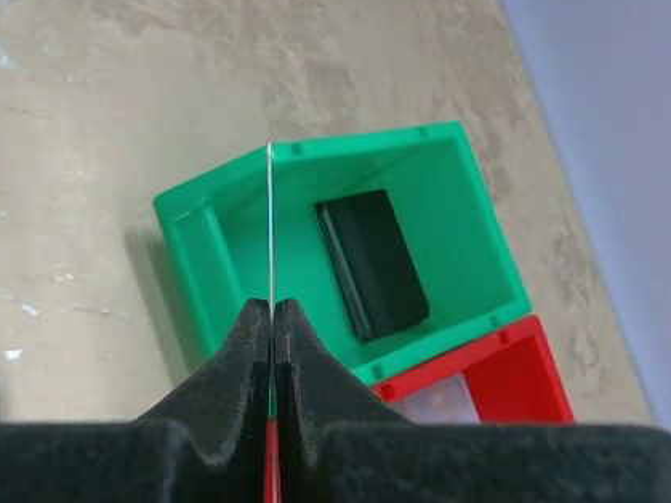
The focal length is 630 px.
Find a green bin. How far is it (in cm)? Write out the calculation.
Location: (213, 218)
Edge pixels: (340, 136), (425, 359)
Apparent size = sqrt((425 - 340)**2 + (359 - 136)**2) = 239 px
Physical size ~ 11.9 cm
Distance = focal length * physical size / apparent size = 630 * 11.9 / 239 = 31.4 cm
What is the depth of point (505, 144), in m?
0.525
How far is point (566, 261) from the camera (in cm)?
51.9
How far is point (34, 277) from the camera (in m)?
0.303
